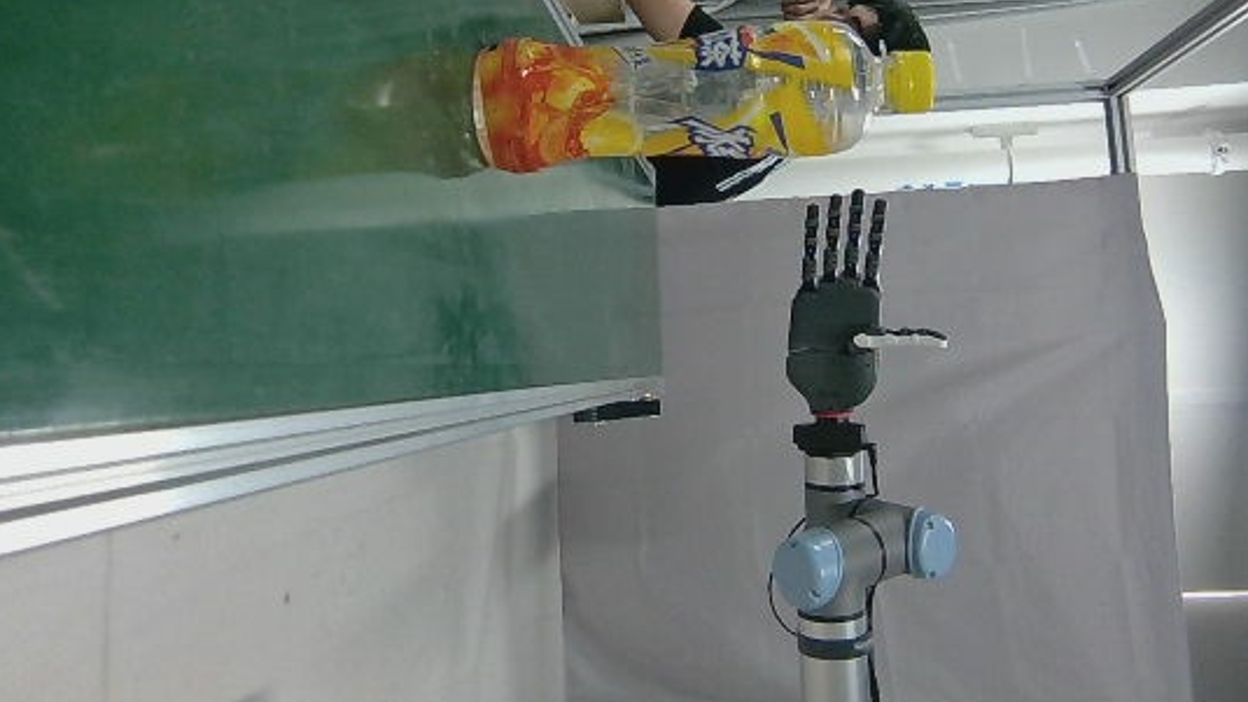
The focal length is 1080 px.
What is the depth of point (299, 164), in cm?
31.6
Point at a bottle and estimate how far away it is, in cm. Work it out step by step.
Position in the image: (789, 89)
Edge pixels: (700, 36), (707, 154)
Size in pixels = sqrt((707 - 700)^2 + (154 - 36)^2) = 118 px
Actual size: about 6.3 cm
Distance from the camera = focal length * actual size / size in pixels = 1080 * 6.3 / 118 = 57.7 cm
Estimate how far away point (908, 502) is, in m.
1.63
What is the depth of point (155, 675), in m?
0.58
